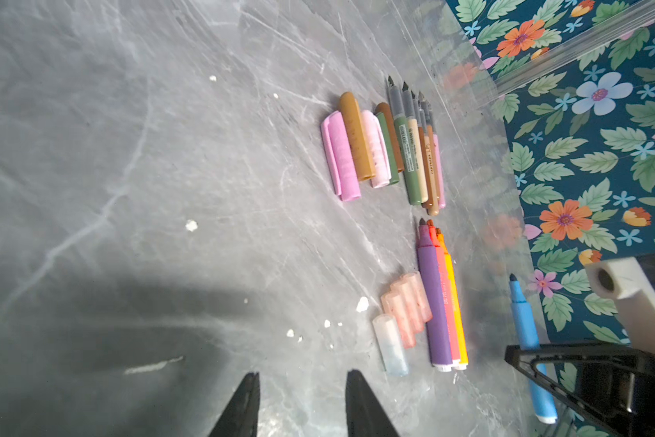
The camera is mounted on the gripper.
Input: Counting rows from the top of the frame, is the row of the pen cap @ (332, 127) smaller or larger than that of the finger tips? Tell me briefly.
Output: The row number is smaller for the pen cap @ (332, 127).
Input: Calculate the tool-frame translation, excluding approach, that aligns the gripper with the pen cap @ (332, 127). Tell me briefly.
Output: Shift 2.1 cm right and 7.0 cm up.
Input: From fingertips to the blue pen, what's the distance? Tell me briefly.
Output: Around 27.3 cm to the blue pen.
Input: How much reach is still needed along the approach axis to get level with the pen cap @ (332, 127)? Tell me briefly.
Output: That'd be 12.9 cm.
